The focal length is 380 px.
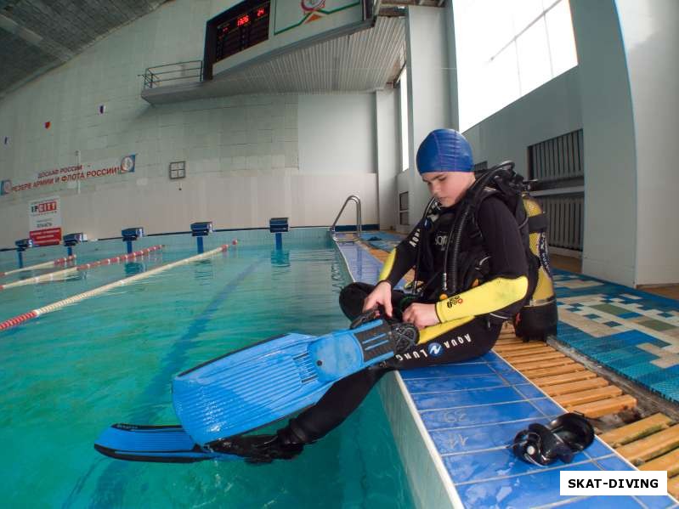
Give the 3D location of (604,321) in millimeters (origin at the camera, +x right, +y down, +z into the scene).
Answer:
(1503, 381, 2142)

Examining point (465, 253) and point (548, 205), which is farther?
point (548, 205)

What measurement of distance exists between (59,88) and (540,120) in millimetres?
15805

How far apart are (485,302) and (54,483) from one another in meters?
1.63

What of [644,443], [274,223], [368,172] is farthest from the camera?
[368,172]

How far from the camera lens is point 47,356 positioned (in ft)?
8.51

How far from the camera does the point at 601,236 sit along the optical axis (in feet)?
10.5

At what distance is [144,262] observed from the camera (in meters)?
7.85

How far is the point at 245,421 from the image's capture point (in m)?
1.06

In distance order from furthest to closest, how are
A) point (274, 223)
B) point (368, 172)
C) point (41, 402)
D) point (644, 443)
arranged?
point (368, 172), point (274, 223), point (41, 402), point (644, 443)

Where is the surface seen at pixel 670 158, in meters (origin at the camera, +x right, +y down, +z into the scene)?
(2.46, -0.71, 2.81)

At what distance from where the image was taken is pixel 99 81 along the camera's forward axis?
12.9 metres

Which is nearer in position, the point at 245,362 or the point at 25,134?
the point at 245,362

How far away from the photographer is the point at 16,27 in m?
10.6

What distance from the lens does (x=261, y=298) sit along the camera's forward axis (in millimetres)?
4147

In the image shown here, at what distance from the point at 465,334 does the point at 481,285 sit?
284mm

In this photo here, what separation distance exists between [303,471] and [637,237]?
293 cm

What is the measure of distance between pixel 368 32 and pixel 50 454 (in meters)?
9.37

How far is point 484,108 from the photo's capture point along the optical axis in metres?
6.73

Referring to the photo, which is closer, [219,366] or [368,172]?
[219,366]

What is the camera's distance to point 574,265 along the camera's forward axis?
4.05m

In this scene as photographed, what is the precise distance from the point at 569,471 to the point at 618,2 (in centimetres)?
341

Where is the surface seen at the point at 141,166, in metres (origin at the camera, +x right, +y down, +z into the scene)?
(-6.63, -2.93, 12.62)
